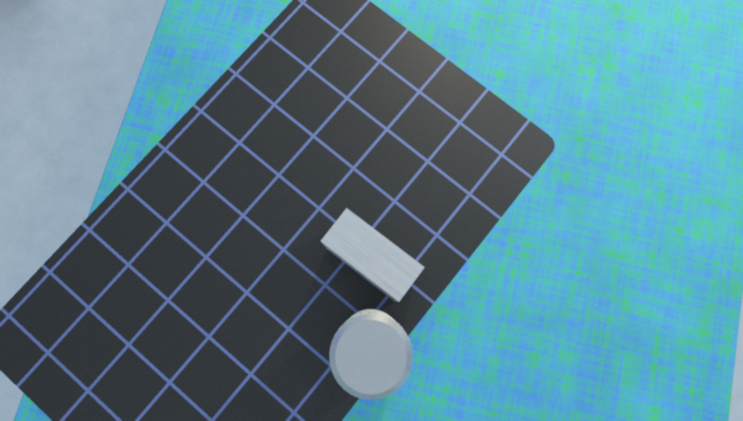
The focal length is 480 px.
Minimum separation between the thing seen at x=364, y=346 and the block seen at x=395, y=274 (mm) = 13
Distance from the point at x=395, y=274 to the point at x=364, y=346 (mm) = 93
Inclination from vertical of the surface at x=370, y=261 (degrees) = 90
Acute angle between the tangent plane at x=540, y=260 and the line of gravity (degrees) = 90
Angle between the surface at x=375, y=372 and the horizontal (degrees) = 0
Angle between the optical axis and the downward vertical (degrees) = 10
